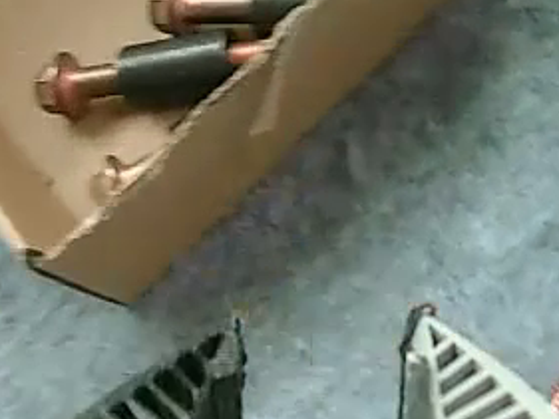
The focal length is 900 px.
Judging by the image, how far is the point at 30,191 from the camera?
0.256 meters

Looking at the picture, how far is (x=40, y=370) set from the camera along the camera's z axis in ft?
0.858

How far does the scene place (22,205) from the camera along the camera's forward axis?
0.777ft

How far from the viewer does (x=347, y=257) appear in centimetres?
24.1

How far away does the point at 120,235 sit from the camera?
224 mm

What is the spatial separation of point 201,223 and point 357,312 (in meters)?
0.050

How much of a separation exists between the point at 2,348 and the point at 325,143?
0.372 ft

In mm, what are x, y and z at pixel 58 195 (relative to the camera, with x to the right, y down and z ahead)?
(-68, -4, 277)

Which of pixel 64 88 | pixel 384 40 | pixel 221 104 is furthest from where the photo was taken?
pixel 64 88

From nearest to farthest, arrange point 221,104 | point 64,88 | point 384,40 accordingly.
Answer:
1. point 221,104
2. point 384,40
3. point 64,88

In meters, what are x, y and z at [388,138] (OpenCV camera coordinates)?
(0.030, -0.020, 0.249)

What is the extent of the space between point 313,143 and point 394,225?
3.5 centimetres

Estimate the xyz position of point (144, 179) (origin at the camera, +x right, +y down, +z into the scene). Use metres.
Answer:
(-0.032, -0.007, 0.214)

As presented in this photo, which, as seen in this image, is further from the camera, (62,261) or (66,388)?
(66,388)

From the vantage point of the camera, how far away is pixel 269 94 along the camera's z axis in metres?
0.218

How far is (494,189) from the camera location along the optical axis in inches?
9.18

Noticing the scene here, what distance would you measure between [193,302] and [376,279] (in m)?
0.053

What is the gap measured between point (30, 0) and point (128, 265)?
11.9 cm

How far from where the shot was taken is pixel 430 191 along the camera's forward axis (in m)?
0.239

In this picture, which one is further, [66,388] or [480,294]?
[66,388]

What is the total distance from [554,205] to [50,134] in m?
0.156

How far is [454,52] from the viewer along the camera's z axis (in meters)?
0.250
